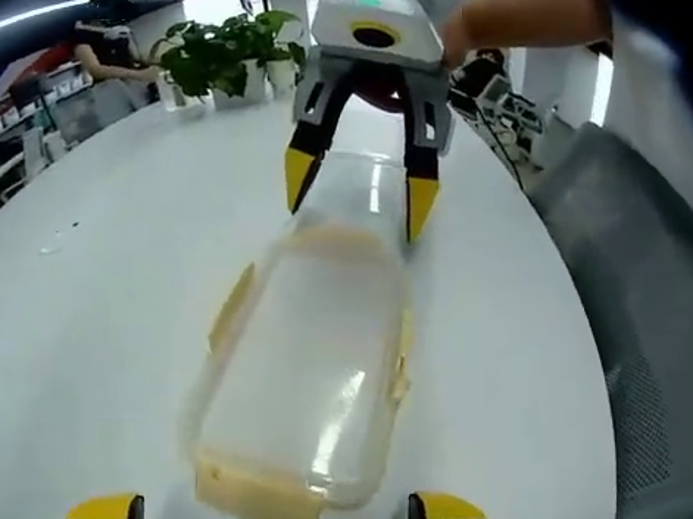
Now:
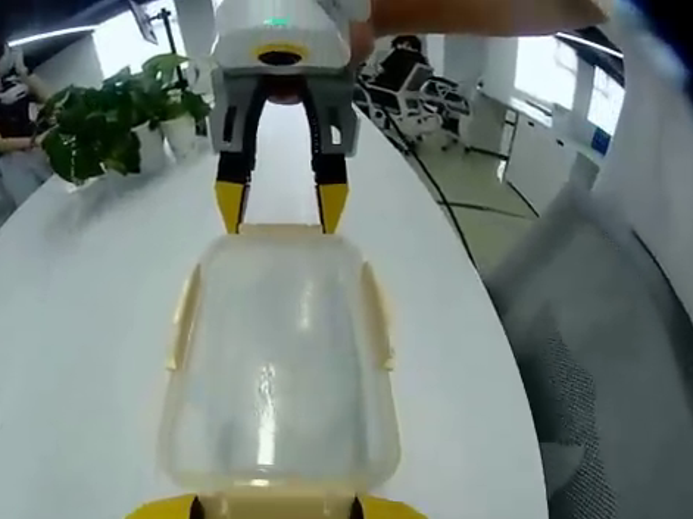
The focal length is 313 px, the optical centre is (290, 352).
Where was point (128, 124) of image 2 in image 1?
[241, 56]
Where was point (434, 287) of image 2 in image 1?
[485, 182]
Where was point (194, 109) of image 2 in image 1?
[298, 58]
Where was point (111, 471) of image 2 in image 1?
[194, 231]
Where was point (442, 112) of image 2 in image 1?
[516, 128]
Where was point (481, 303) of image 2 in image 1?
[523, 201]
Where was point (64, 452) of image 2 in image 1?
[147, 227]
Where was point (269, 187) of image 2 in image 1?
[357, 117]
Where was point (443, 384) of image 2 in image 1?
[491, 224]
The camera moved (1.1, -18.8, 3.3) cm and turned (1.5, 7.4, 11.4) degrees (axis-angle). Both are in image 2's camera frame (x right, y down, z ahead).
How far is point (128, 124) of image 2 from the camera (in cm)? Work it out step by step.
Same point in image 1: (241, 56)
Lens distortion: too large to triangulate
Estimated depth ≈ 41.9 cm
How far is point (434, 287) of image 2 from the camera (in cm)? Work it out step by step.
Same point in image 1: (485, 182)
Lens distortion: too large to triangulate
Estimated depth ≈ 30.8 cm
